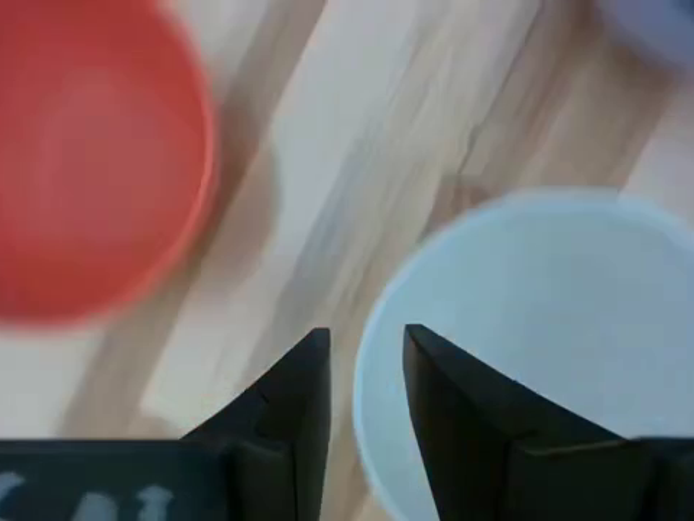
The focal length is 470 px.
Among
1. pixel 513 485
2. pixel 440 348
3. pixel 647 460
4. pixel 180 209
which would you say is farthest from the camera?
pixel 180 209

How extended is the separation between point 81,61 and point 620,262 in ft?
0.86

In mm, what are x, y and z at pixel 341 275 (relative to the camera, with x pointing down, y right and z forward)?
(8, -3, 245)

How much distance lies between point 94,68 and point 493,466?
25.7 centimetres

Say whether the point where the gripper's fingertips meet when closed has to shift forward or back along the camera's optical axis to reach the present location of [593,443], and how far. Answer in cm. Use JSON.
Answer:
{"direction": "back", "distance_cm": 5.3}

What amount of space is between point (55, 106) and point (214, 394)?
0.17 meters

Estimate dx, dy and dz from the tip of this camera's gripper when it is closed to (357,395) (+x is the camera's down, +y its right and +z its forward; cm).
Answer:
(3.1, 0.0, 6.7)

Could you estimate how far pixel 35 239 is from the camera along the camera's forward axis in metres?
0.22

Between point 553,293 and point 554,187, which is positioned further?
point 554,187

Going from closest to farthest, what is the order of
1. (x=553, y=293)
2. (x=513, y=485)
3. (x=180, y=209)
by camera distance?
1. (x=513, y=485)
2. (x=553, y=293)
3. (x=180, y=209)

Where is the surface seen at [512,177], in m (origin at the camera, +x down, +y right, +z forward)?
(-0.042, 0.083, 0.242)

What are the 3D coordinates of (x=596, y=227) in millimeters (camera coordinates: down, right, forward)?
(-12, 92, 177)

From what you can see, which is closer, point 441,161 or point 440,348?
point 440,348

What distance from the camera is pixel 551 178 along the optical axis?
242 millimetres

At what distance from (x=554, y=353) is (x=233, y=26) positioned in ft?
0.73

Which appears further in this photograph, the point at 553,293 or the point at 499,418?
the point at 553,293

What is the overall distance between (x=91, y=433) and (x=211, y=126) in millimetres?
187

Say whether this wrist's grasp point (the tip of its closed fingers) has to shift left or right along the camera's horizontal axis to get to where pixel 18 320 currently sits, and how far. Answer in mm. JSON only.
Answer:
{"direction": "left", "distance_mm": 135}

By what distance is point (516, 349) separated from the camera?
0.21m

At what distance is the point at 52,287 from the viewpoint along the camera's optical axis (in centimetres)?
20.3

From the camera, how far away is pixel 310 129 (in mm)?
242

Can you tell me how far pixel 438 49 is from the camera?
0.24m

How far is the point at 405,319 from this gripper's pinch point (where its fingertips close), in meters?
0.08

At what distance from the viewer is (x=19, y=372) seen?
9.75 inches

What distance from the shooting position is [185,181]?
0.24 metres

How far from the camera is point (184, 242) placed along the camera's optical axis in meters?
0.18

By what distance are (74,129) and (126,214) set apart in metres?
0.05
